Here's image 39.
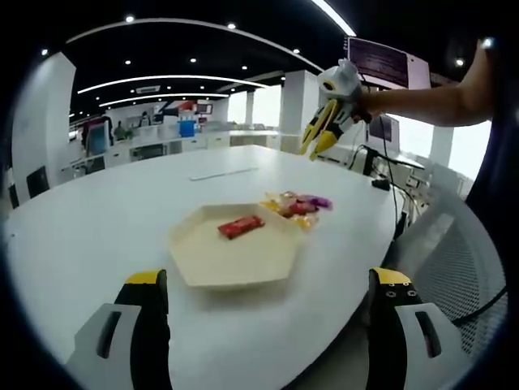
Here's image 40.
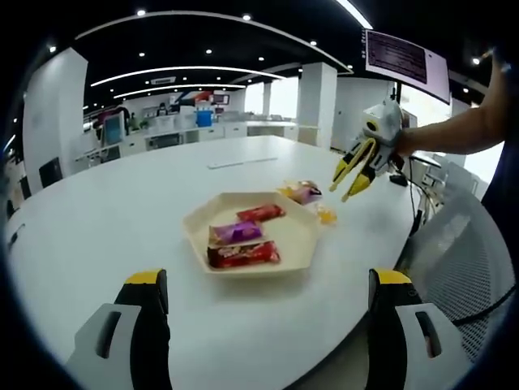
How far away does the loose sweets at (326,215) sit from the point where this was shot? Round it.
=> Approximately 33 centimetres.
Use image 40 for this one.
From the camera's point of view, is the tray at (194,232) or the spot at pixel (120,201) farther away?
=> The spot at pixel (120,201).
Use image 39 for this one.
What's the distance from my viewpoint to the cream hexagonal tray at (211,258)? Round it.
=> Approximately 24 centimetres.
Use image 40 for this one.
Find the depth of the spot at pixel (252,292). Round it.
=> Approximately 18 centimetres.
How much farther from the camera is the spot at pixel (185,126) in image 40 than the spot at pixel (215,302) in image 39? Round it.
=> 200 centimetres.
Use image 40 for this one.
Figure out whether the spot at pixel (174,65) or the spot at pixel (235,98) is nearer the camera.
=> The spot at pixel (174,65).
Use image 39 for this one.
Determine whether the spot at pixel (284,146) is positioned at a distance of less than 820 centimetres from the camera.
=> Yes.
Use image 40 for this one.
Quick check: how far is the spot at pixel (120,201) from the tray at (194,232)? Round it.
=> Approximately 29 centimetres.
